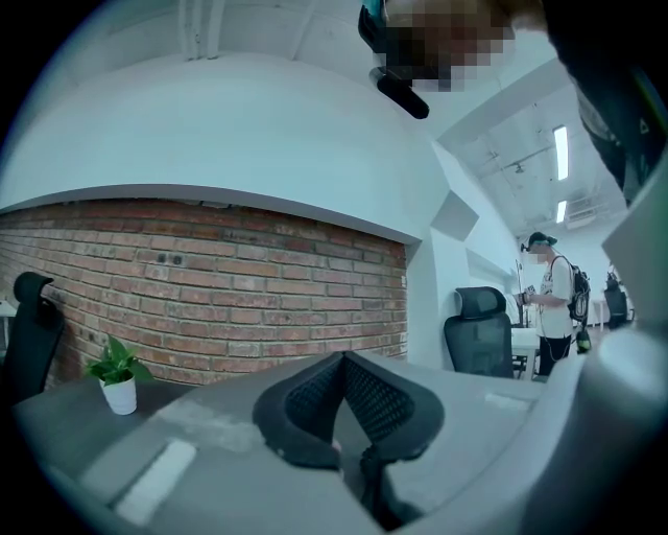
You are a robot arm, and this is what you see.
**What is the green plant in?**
The green plant is in a white pot.

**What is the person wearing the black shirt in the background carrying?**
The person in the background is actually wearing a white shirt, and has a backpack on.

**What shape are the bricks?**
Rectangular

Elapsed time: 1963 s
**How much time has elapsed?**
The elapsed time is 1963 s.

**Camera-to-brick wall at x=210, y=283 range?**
46cm.

